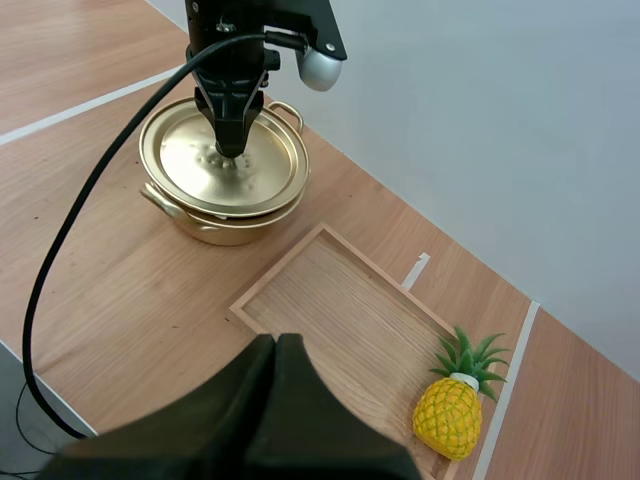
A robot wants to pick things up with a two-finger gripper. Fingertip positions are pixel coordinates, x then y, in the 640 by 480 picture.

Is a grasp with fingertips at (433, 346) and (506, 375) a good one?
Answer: Yes

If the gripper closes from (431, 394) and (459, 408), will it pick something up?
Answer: No

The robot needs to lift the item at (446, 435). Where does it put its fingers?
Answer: [[423, 370], [496, 418]]

